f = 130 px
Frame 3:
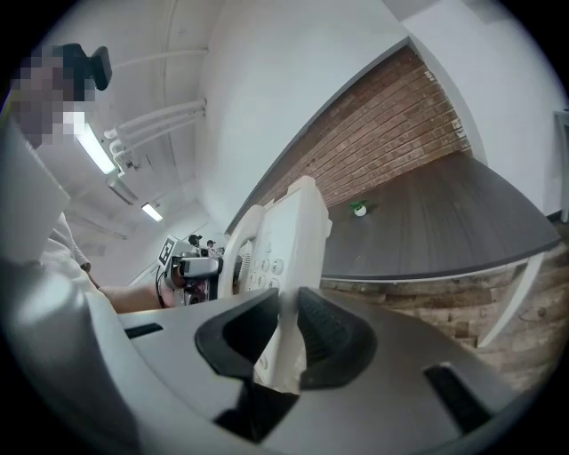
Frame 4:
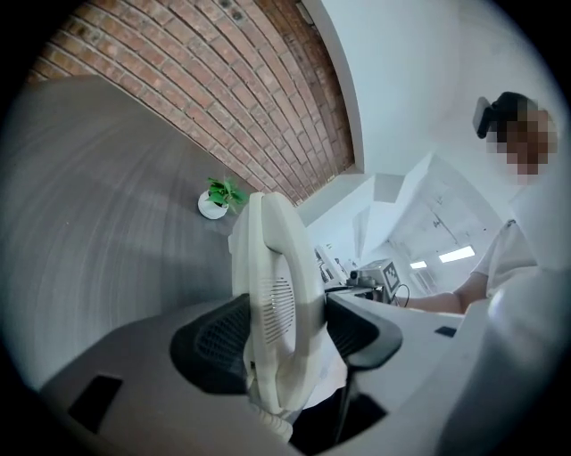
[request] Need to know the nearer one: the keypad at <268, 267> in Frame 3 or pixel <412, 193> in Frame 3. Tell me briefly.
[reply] The keypad at <268, 267> in Frame 3.
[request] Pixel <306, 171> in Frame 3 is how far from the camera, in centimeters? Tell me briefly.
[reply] Close to 122.7 cm.
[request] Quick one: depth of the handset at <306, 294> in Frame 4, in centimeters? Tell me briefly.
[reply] Looks like 8.1 cm.
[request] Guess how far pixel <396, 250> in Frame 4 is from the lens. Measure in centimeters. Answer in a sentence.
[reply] I'd estimate 463.0 cm.
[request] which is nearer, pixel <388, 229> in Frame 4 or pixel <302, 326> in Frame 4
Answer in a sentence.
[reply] Pixel <302, 326> in Frame 4 is in front.
